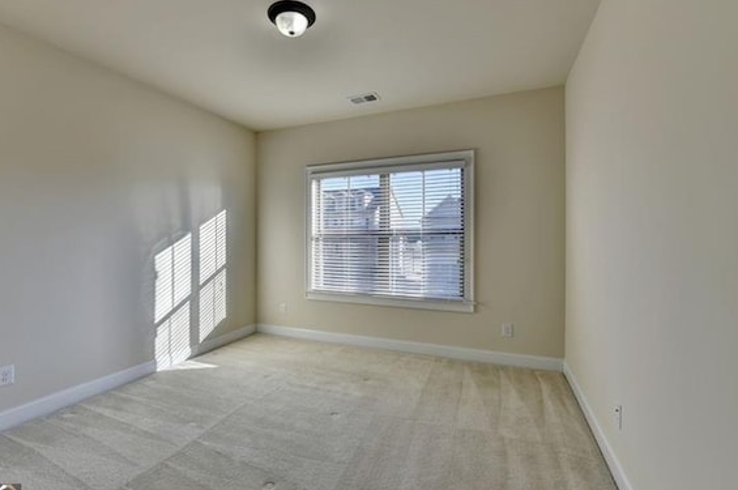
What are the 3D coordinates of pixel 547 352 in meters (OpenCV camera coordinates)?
(1.65, 0.98, 3.31)

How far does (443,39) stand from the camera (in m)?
2.42

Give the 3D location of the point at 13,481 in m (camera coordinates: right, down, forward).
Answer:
(-1.81, 1.20, 1.75)

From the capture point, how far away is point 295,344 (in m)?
4.08

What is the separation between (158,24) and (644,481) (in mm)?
3556

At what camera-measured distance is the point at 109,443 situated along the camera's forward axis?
208cm

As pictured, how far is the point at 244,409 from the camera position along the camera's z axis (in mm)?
2559

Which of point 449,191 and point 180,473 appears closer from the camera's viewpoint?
point 180,473

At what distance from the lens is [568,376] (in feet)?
10.0

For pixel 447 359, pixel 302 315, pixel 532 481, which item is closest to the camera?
pixel 532 481

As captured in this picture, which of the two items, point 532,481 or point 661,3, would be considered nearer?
point 661,3

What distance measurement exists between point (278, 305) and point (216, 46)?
2968 mm

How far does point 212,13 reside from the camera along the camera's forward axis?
209 centimetres

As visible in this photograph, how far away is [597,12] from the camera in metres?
2.14

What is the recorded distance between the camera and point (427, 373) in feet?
10.7

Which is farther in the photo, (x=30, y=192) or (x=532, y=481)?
(x=30, y=192)

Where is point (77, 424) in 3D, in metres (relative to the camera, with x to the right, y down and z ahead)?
(-1.94, 1.19, 2.29)

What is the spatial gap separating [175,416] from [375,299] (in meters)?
2.15

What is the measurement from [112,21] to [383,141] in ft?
8.24

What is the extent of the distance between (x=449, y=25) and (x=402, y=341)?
295 centimetres

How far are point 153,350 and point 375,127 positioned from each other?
10.4 ft

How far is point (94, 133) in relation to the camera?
2.66 m

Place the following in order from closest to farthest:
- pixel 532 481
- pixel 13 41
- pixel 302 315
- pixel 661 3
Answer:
pixel 661 3, pixel 532 481, pixel 13 41, pixel 302 315
